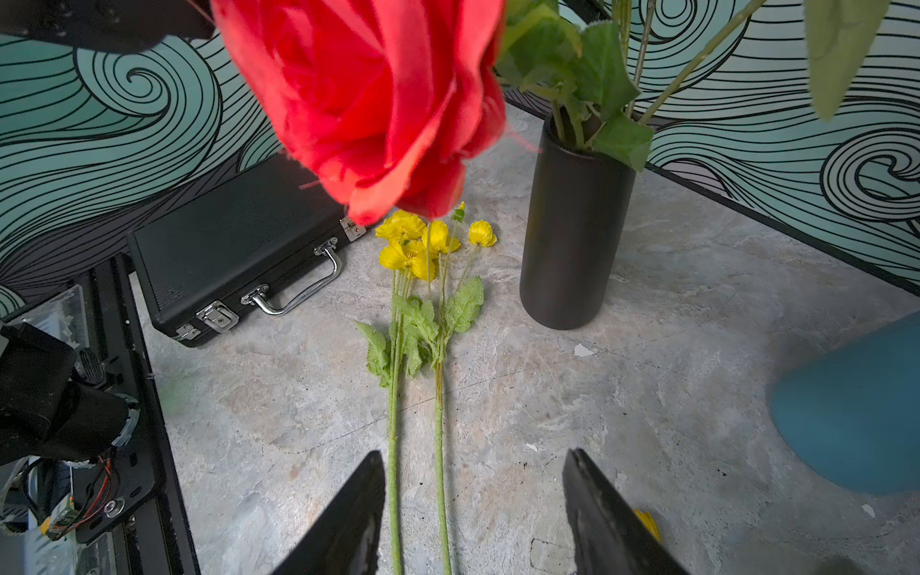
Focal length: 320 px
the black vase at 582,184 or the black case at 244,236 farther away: black case
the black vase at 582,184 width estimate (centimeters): 8.1
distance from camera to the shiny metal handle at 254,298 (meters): 0.414
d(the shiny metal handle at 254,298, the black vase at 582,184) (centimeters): 41.0
